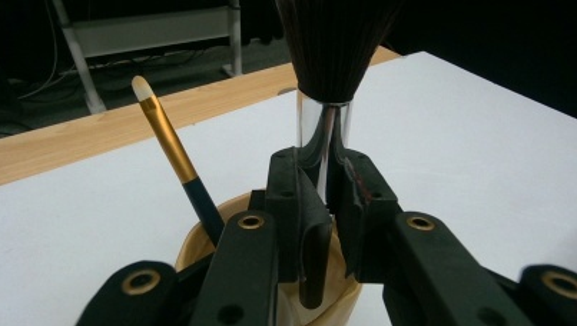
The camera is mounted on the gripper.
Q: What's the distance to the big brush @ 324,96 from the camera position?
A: 8.2 cm.
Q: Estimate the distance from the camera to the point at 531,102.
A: 40.0 cm.
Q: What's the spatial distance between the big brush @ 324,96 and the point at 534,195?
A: 28.6 cm.
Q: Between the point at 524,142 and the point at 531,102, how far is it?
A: 10.7 cm.
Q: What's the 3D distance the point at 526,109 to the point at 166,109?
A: 43.6 cm.
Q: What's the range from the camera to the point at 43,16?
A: 121.4 cm.
